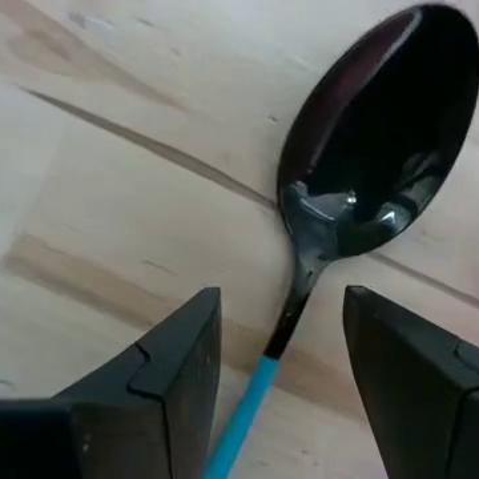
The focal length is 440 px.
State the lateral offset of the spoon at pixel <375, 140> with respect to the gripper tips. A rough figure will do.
2 centimeters right
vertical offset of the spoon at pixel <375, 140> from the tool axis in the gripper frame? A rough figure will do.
4 centimeters up
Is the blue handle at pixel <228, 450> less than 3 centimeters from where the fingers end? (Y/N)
N
